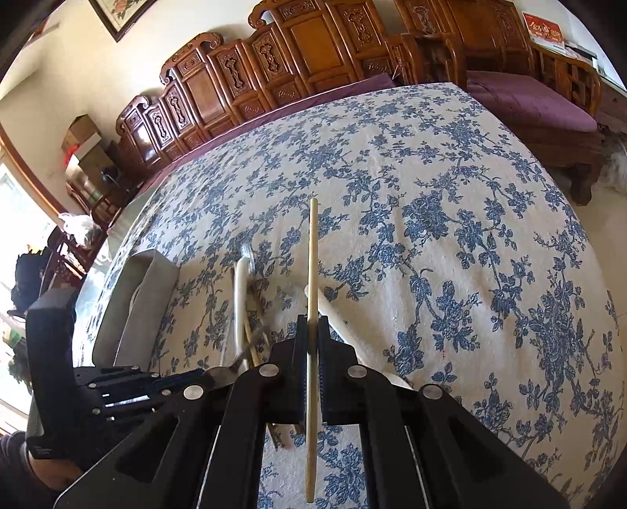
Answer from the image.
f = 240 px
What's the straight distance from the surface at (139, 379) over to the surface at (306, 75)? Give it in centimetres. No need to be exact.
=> 131 centimetres
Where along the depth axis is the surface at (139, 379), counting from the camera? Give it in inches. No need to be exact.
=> 6 inches
